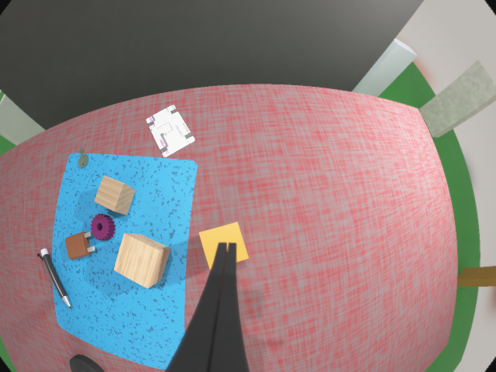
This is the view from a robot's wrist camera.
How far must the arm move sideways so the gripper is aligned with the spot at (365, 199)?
Right by 21.6 centimetres.

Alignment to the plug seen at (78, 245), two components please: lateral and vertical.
Left by 23.7 centimetres, down by 7.9 centimetres.

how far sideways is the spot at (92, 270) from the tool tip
Left by 22.3 centimetres.

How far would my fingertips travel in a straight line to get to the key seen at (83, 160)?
30.9 centimetres.

